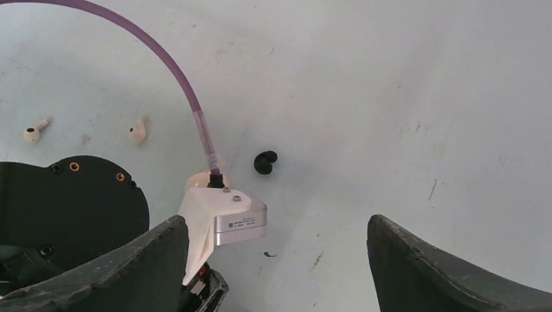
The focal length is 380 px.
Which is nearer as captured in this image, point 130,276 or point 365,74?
point 130,276

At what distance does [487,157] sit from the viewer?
0.403 metres

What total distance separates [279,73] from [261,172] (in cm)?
12.8

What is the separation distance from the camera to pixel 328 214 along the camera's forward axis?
0.381 meters

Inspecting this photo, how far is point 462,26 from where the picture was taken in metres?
0.475

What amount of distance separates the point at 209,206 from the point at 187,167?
16.0 centimetres

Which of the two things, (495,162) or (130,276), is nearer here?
(130,276)

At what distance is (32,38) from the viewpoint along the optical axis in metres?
0.480

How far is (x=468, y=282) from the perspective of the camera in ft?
0.263

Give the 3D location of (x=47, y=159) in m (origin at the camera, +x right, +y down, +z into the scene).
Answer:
(-0.247, 0.004, 0.412)

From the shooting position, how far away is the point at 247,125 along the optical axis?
424 mm

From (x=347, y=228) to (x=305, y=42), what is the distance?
230 millimetres

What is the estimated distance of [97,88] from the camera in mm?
448

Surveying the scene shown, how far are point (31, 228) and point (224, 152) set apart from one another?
26.6 cm

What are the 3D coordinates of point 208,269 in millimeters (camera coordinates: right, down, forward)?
(-48, 80, 267)

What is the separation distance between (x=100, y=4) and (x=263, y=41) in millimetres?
219

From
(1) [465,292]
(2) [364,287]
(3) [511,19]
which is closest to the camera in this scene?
(1) [465,292]

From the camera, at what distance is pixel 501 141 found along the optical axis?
410 mm

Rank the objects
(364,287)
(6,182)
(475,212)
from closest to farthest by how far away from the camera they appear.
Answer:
(6,182) → (364,287) → (475,212)

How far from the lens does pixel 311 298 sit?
1.146 feet

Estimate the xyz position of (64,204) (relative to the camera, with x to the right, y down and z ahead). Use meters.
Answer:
(-0.091, 0.021, 0.163)

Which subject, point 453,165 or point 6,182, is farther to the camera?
point 453,165

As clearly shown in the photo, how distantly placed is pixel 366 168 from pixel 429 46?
18.1 centimetres
